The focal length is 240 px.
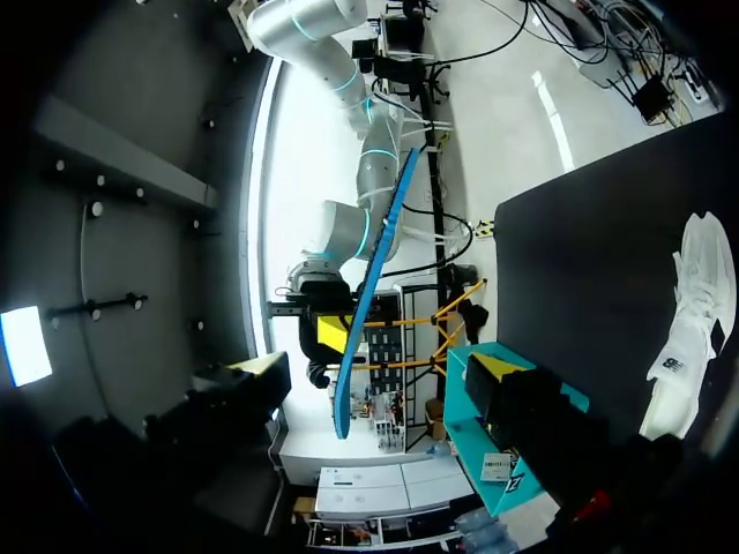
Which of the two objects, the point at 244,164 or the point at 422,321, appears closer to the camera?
the point at 422,321

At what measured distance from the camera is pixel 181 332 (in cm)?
219.3

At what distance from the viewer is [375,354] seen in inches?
106.83

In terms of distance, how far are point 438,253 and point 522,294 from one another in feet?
8.917

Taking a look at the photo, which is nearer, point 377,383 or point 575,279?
point 575,279

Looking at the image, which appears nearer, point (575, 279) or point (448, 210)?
point (575, 279)

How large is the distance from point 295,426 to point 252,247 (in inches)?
115.32

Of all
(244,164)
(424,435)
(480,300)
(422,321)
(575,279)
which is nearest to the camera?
(575,279)

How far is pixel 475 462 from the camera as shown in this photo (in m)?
0.449

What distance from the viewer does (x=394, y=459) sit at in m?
2.597

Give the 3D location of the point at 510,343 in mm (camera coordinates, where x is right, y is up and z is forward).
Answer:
(360, -202, 565)

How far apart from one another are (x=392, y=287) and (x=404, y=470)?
2.555 meters

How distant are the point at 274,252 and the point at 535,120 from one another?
320.7cm

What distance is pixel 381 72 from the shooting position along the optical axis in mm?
2186

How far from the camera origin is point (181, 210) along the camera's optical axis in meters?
2.250

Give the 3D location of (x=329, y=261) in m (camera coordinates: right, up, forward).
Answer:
(-0.079, 0.012, 0.395)

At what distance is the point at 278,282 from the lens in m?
3.087

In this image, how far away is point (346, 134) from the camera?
3.085 m

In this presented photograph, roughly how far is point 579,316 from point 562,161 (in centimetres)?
121.8

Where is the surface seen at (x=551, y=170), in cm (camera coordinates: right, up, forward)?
(106.9, 60.8, 112.5)

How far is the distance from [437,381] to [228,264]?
131.01 inches

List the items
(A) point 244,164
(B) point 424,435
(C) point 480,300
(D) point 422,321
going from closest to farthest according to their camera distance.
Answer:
(C) point 480,300, (D) point 422,321, (A) point 244,164, (B) point 424,435

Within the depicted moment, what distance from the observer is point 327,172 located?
3067mm
